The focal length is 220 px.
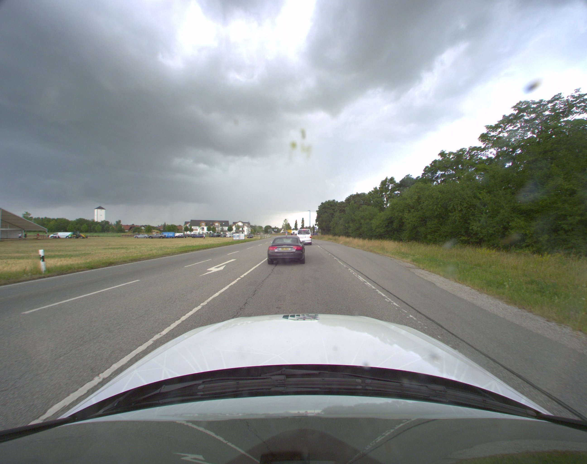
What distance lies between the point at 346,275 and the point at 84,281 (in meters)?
8.92

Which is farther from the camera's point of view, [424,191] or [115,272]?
[424,191]

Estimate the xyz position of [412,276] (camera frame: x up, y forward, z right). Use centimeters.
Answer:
(-155, 746, 390)

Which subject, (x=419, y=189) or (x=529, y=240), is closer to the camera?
(x=529, y=240)

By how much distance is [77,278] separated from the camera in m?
8.11

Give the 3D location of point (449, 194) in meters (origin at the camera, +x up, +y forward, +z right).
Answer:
(2.75, 17.03, 11.76)

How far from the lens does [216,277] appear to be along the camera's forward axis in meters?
7.83

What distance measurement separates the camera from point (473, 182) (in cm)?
1788

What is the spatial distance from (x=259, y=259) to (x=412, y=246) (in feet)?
43.1

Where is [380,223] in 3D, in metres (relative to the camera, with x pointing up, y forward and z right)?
(0.93, 28.92, 10.86)

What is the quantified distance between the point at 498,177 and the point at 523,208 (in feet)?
13.0

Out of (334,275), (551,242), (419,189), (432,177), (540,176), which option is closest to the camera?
(334,275)

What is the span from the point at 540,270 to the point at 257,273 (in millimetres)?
10271

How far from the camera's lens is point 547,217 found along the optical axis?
11.3 metres

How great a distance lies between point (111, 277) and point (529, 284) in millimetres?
13098

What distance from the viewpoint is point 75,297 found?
555 centimetres

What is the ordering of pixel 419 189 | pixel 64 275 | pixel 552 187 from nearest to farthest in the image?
pixel 64 275 < pixel 552 187 < pixel 419 189

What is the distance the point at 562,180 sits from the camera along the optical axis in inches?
392

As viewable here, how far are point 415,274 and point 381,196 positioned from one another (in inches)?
1698

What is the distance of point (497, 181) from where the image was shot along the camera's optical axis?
16330mm

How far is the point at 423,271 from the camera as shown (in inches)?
369

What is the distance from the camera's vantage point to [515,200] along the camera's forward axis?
48.2 ft

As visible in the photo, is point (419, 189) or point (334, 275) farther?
point (419, 189)
